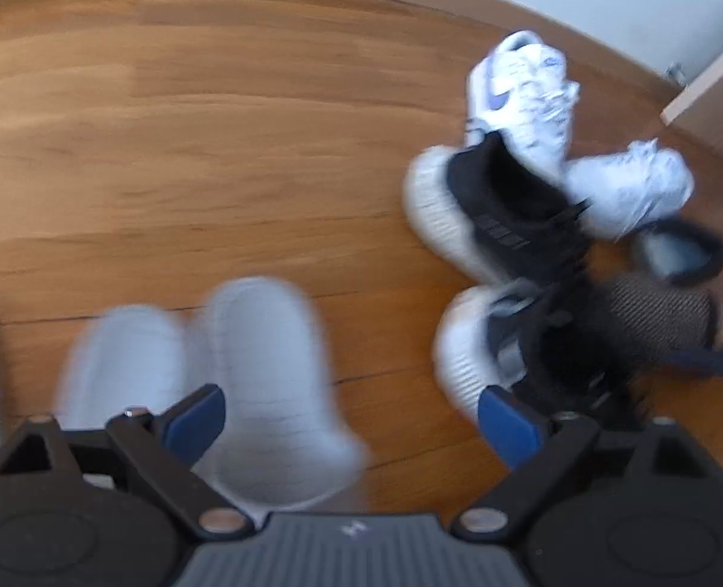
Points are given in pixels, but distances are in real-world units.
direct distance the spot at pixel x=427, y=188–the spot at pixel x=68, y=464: 11.9 inches
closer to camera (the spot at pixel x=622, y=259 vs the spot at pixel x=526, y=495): The spot at pixel x=526, y=495
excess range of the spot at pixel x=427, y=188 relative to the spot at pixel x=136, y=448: 9.9 inches
